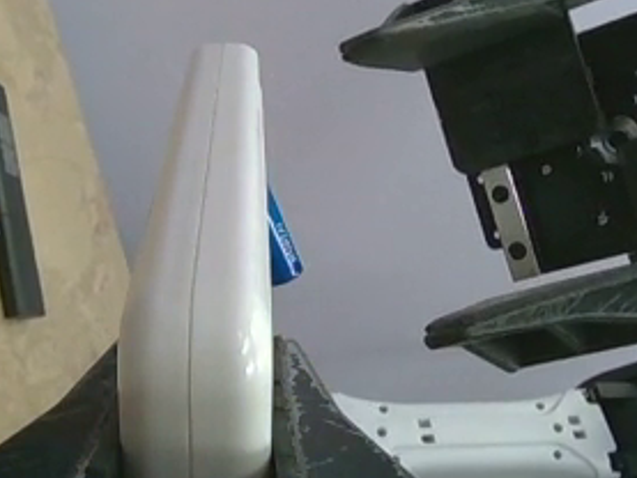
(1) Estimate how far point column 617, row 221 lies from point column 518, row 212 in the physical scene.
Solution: Around 3.1 cm.
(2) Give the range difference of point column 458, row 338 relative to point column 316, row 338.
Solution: Around -61.9 cm.
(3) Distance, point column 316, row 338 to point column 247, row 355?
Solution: Around 75.9 cm.
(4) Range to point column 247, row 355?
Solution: Around 9.4 cm.
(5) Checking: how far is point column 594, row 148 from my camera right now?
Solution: Around 29.8 cm.
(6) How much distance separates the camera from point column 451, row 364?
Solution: Around 85.2 cm.
